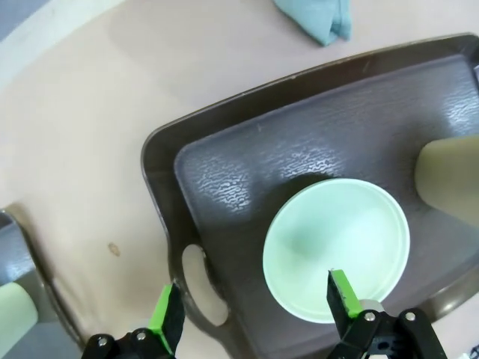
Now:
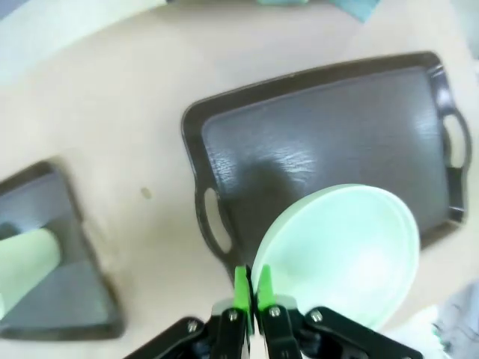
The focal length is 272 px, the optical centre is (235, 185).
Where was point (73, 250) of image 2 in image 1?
[48, 309]
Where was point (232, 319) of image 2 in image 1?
on the gripper
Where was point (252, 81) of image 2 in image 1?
[243, 87]
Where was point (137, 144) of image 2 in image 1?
[96, 187]
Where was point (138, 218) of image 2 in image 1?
[110, 278]
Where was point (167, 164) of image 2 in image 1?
[135, 211]
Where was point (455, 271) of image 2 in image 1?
out of view
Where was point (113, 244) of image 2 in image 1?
[87, 305]
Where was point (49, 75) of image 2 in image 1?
out of view
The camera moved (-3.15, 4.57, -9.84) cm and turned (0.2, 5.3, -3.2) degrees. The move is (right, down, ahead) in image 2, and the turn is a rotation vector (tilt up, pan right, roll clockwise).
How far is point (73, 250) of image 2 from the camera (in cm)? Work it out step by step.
Match in image 1: (48, 309)
Lens distortion: too large to triangulate
Depth by eye ≈ 32.2 cm
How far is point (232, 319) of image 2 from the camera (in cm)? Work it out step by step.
Match in image 1: it moves with the camera, so can't triangulate
Depth by eye ≈ 9.9 cm
